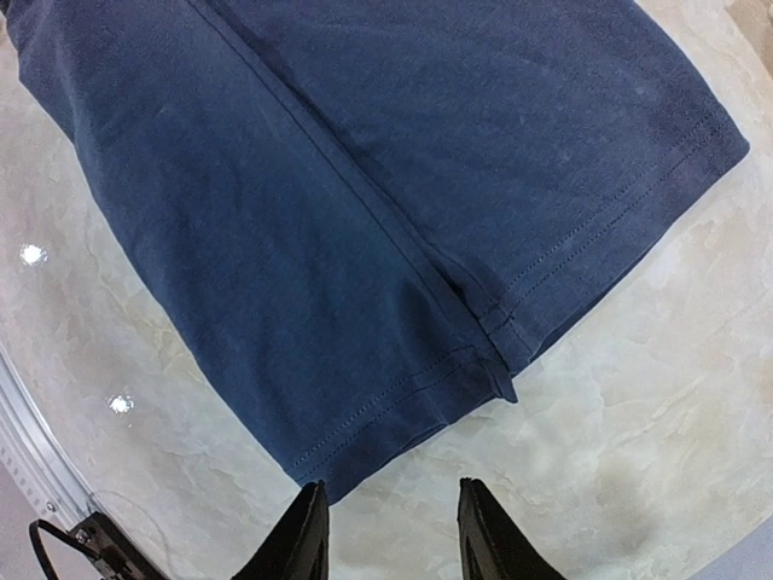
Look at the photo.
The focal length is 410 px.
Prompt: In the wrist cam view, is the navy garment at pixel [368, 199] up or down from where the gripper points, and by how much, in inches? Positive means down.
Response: -2.1

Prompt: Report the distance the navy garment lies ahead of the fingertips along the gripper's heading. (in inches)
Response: 3.7

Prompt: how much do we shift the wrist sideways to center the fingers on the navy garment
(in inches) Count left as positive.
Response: 0.3

